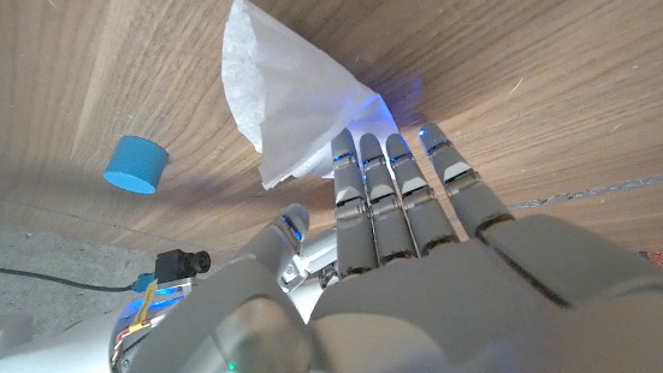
Operator: Please report the distance between the lens and point (100, 209). Use inches. No need to be exact. Leave out the unit.
Robot: 17
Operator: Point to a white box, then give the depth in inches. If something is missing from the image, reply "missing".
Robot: missing
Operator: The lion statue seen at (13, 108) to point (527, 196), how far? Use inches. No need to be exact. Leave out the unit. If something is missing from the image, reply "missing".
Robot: missing
